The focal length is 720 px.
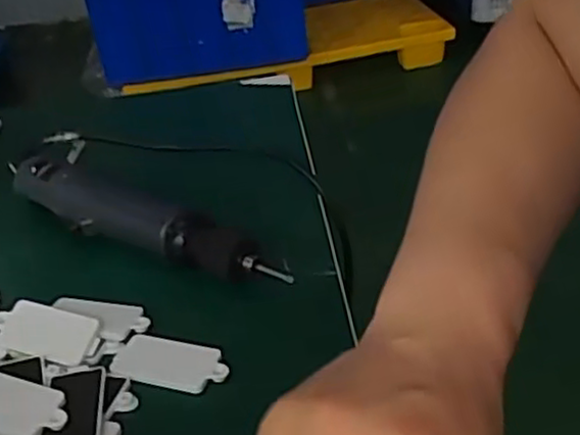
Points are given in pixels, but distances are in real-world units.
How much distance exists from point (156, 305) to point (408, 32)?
7.350 ft

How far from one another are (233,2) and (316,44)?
0.331 meters

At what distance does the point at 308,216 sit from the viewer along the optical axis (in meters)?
0.551

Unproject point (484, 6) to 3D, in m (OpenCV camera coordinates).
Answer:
(0.656, -0.711, 2.407)

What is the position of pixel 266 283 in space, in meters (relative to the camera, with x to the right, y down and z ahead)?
(-0.015, 0.042, 0.456)

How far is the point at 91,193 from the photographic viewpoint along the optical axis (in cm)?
55.3

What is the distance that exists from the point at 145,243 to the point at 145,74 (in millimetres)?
1859

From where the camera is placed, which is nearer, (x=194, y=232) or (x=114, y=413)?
(x=114, y=413)

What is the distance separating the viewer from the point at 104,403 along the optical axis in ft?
1.298

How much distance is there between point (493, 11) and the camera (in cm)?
241.1

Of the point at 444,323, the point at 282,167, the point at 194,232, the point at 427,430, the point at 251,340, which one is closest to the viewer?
the point at 427,430

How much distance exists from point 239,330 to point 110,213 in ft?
0.502

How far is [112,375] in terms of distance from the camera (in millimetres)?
419

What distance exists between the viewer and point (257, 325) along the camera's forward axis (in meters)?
0.431

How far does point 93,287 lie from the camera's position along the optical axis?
478 mm

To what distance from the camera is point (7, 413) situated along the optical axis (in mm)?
382

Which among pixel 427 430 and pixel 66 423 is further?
pixel 66 423

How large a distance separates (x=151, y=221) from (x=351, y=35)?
207.9cm

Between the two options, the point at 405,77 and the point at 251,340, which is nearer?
the point at 251,340

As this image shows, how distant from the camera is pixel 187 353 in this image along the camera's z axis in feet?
1.396

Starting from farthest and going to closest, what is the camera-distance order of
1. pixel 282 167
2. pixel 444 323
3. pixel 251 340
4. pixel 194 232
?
pixel 282 167 > pixel 194 232 > pixel 251 340 > pixel 444 323

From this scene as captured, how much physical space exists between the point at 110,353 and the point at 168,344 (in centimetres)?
3.6

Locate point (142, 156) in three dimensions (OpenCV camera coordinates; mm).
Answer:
(-124, -51, 608)
